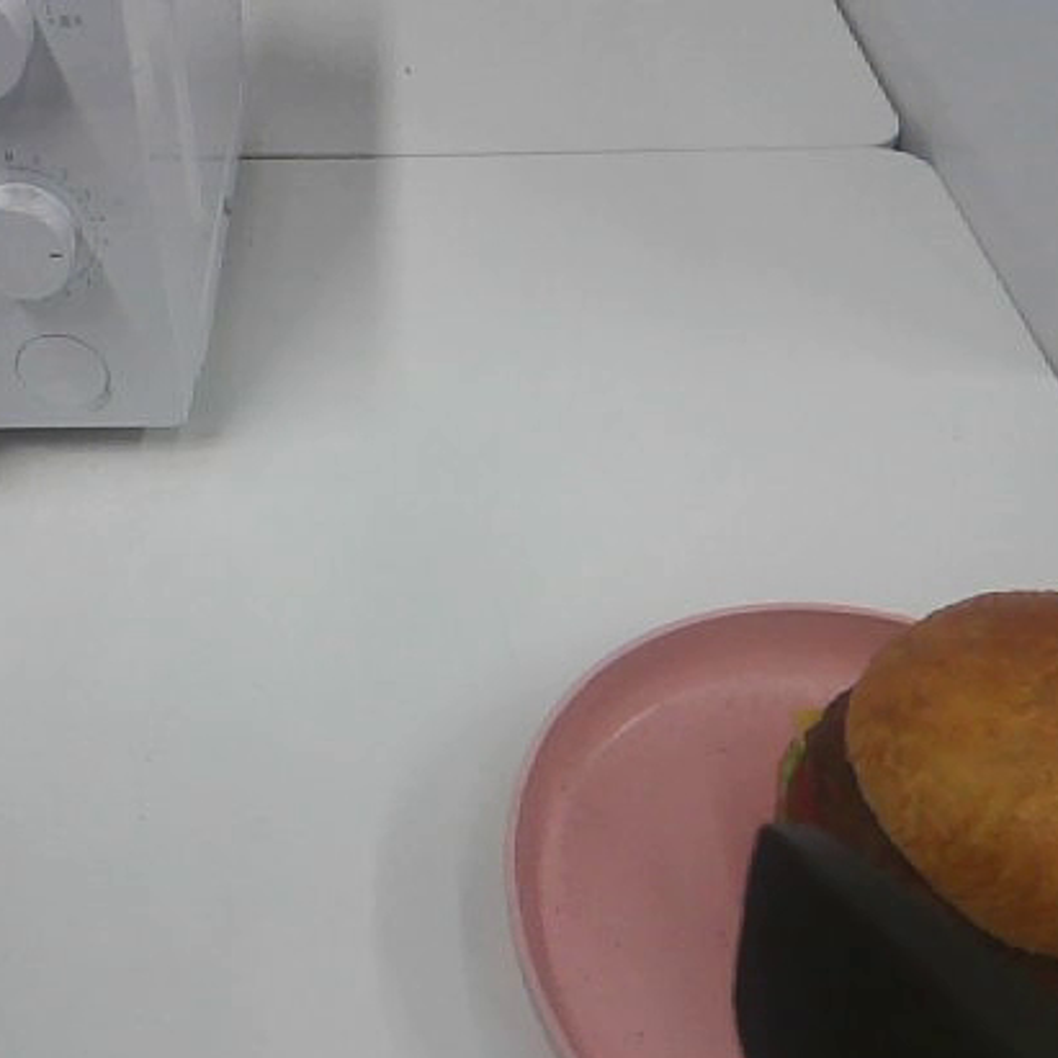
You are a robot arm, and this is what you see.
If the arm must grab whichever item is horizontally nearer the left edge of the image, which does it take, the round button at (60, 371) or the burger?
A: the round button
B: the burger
A

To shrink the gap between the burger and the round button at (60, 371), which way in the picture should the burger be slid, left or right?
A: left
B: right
A

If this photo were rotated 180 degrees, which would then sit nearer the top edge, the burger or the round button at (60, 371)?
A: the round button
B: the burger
B

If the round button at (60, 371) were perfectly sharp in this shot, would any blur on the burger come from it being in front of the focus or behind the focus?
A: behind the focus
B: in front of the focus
B

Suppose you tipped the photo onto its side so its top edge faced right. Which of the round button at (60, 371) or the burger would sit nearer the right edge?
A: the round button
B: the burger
A

